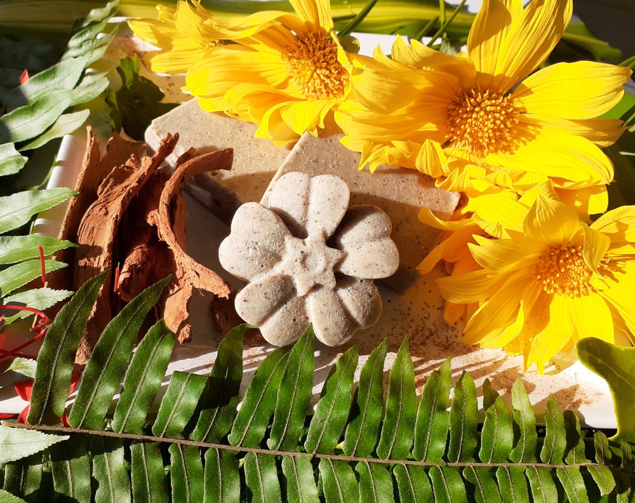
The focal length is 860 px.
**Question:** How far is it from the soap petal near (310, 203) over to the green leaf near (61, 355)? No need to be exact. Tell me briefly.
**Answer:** Close to 10 centimetres.

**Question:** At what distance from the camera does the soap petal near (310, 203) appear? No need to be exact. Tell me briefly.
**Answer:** 32 centimetres or so.

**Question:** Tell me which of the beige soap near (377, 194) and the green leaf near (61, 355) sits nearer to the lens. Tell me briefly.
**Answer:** The green leaf is closer.

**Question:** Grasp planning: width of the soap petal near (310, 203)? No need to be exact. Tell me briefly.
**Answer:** I'd estimate 3 centimetres.

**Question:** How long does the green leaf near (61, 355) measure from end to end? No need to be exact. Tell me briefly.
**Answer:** 5 centimetres or so.

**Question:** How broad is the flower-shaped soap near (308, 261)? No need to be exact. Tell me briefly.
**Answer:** 7 centimetres, roughly.

